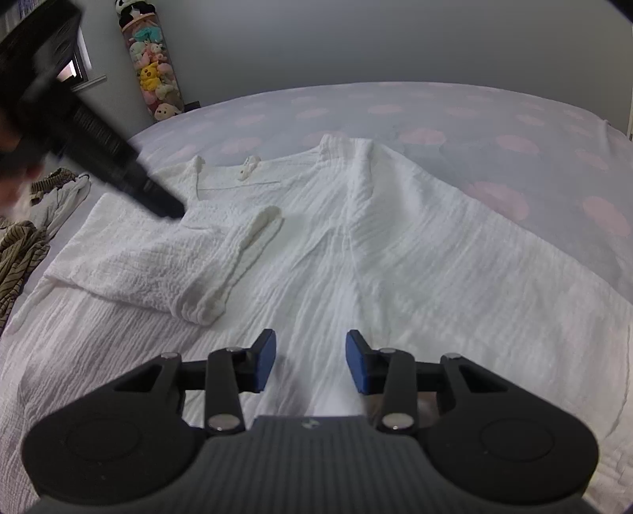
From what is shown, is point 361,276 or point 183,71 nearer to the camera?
point 361,276

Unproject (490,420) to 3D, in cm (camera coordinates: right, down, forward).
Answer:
(4.0, 3.5, 5.1)

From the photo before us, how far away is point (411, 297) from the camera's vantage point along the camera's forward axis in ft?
0.62

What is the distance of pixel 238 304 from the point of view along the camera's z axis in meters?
0.21

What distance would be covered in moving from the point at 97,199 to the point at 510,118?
0.85 metres

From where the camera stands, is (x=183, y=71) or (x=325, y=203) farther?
(x=183, y=71)

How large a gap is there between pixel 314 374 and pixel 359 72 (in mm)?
1628

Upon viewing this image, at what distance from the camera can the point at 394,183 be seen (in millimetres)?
294

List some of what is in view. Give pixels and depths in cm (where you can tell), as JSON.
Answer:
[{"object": "sleeve", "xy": [166, 261], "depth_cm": 26.6}, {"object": "bed", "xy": [495, 115], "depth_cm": 45.6}, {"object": "striped garment", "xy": [20, 253]}, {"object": "white shirt", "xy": [356, 253], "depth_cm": 22.7}]

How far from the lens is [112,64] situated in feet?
4.34

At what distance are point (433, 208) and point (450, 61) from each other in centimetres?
142.0

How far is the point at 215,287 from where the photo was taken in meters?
0.23

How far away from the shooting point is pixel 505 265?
0.19 m

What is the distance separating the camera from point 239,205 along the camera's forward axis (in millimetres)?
320

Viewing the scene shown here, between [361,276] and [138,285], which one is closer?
[361,276]

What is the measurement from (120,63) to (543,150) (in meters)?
2.35

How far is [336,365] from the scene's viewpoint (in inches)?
6.31

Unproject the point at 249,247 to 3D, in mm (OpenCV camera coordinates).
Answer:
(-56, -16, 261)
